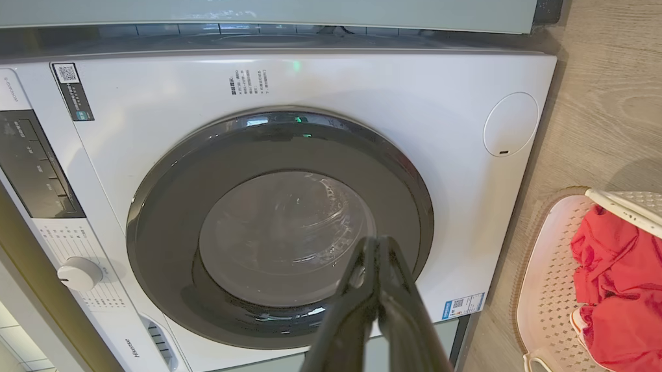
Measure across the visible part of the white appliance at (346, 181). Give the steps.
Actual size ≈ 80.9 cm
Opposite edges: (30, 225), (528, 157)
Apparent size = √((528 - 30)² + (225 - 157)²) = 503 px
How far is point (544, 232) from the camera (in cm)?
44.7
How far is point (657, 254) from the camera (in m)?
0.370
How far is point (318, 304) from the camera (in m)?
0.652
